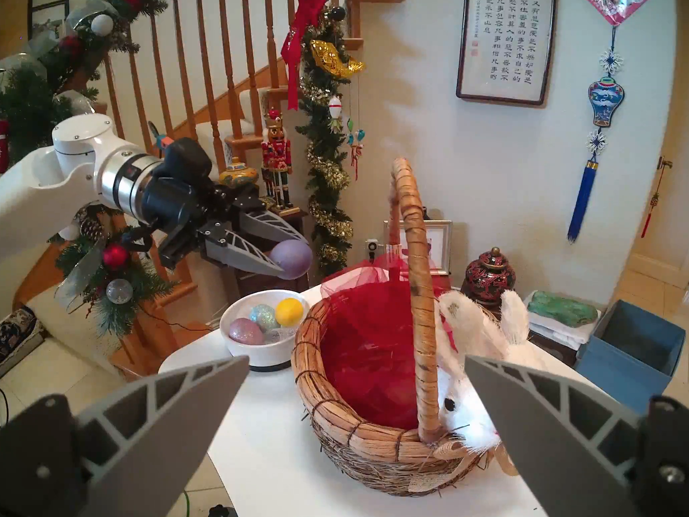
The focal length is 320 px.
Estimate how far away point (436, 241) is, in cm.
154.3
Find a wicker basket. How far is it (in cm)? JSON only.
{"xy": [403, 462], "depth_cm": 22.8}
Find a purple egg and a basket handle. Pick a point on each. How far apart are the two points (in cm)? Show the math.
Purple egg: pixel (293, 255), depth ≈ 32.7 cm
Basket handle: pixel (405, 200), depth ≈ 22.1 cm
Gap across the image ≈ 10.3 cm
Depth gap = 32.7 - 22.1 = 10.6 cm
Distance = √(gap across the image² + depth gap²) = √(10.3² + 10.6²) = 14.8 cm
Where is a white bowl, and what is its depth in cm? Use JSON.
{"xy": [272, 357], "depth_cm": 42.7}
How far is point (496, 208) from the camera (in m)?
1.455
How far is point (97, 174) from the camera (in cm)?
32.0
